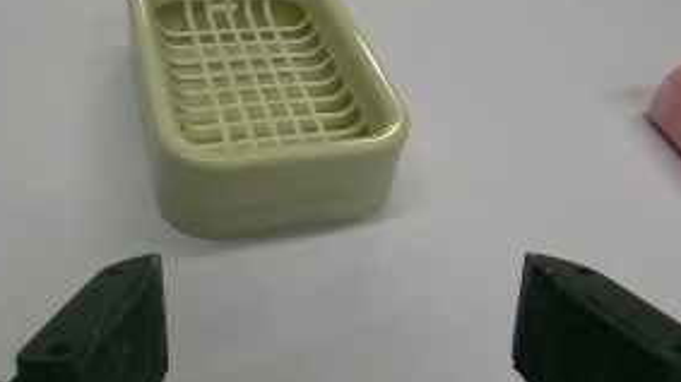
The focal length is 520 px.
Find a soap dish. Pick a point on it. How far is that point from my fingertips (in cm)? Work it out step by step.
Where the fingertips would meet: at (331, 292), depth: about 11.4 cm
Soap dish: at (273, 106), depth: about 19.6 cm
Forward = object depth - fingertip depth = 19.6 - 11.4 = 8.2 cm
Right of the fingertips: about -1.5 cm
Down from the fingertips: about -6.4 cm
Total distance = sqrt(forward^2 + right^2 + down^2) = sqrt(8.2^2 + (-1.5)^2 + (-6.4)^2) = 10.5 cm
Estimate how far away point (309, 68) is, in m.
0.21
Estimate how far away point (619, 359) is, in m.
0.07
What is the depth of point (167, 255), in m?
0.17
